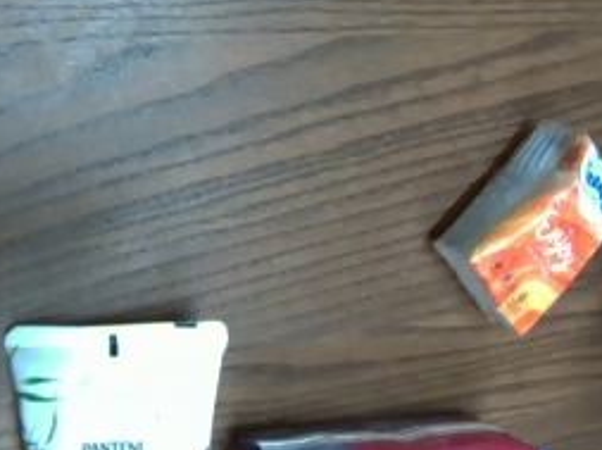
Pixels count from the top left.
the small orange packet @ (522, 241) span: 75mm
the small orange packet @ (522, 241) breadth: 51mm
